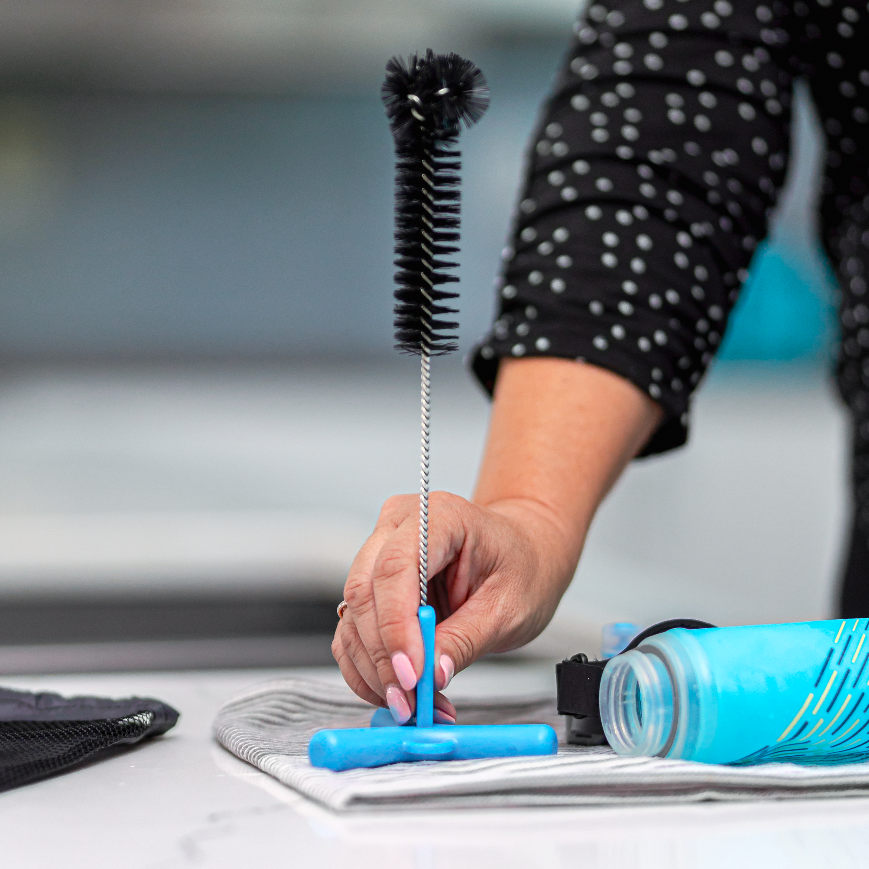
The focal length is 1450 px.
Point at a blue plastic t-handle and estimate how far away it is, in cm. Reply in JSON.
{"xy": [426, 732], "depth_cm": 57.4}
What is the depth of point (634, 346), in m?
0.743
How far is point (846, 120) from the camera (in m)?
0.905
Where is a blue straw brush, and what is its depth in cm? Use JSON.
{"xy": [417, 332], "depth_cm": 62.3}
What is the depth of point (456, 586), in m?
0.625
